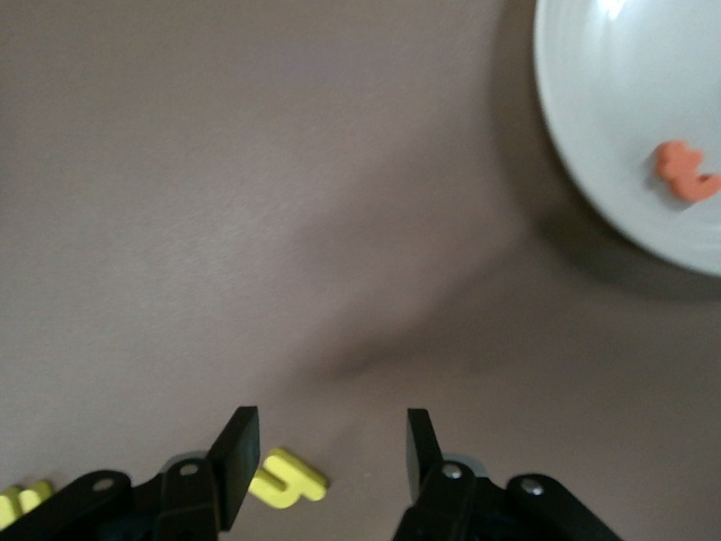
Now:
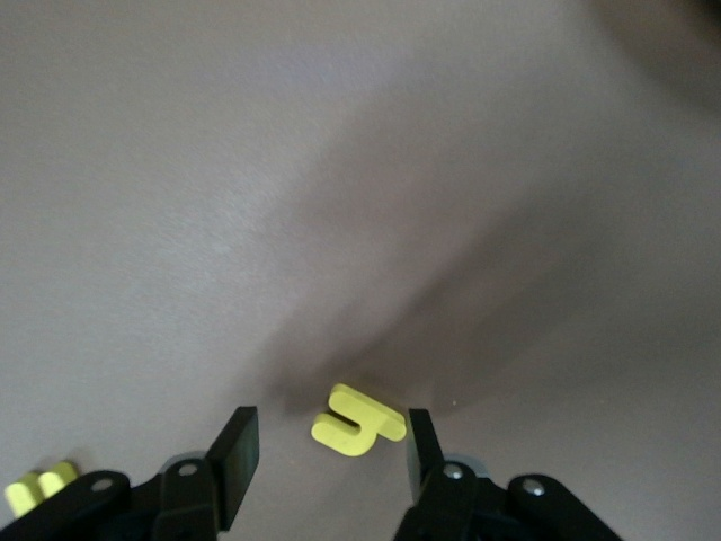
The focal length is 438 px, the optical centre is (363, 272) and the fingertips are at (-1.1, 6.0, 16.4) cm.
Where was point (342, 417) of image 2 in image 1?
[274, 476]
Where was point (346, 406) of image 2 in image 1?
[278, 467]
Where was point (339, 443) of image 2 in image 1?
[269, 496]
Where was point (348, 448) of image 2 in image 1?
[276, 501]
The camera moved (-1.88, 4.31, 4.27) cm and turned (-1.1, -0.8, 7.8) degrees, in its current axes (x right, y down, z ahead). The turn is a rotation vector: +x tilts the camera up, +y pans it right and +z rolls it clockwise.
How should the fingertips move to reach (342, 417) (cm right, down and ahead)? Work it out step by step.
In image 1: (274, 476)
Lens distortion: small
Corrected for the turn = (274, 476) rotated by (1.1, 0.8, -7.8) degrees = (309, 475)
Disparity in y = 475 − 417 = 58 px
Pixels from centre = 475 − 272 = 203 px
Depth = (focal length × move down − pixels from centre × move ahead) ÷ disparity = (438 × 4.31 − 203 × 4.27) ÷ 58 = (1887.78 − 866.81) ÷ 58 = 1020.97 ÷ 58 = 17.6 cm
Right of the camera = (x − centre x) × depth ÷ focal length = (342 − 363) × 17.6 ÷ 438 = -0.8 cm
Down from the camera = (y − centre y) × depth ÷ focal length = (417 − 272) × 17.6 ÷ 438 = 5.8 cm
From the fingertips = (right, down, depth) − fingertips = (-0.8, 5.8, 17.6) − (-1.1, 6.0, 16.4) = (0.3, -0.2, 1.2) cm
Between the fingers? maybe
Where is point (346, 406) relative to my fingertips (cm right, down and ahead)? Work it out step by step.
In image 1: (278, 467)
Lens distortion: small
Corrected for the turn = (278, 467) rotated by (1.1, 0.8, -7.8) degrees = (311, 466)
Disparity in y = 466 − 406 = 60 px
Pixels from centre = 466 − 272 = 194 px
Depth = (focal length × move down − pixels from centre × move ahead) ÷ disparity = (438 × 4.31 − 194 × 4.27) ÷ 60 = (1887.78 − 828.38) ÷ 60 = 1059.4 ÷ 60 = 17.7 cm
Right of the camera = (x − centre x) × depth ÷ focal length = (346 − 363) × 17.7 ÷ 438 = -0.7 cm
Down from the camera = (y − centre y) × depth ÷ focal length = (406 − 272) × 17.7 ÷ 438 = 5.4 cm
From the fingertips = (right, down, depth) − fingertips = (-0.7, 5.4, 17.7) − (-1.1, 6.0, 16.4) = (0.4, -0.6, 1.3) cm
Between the fingers? maybe
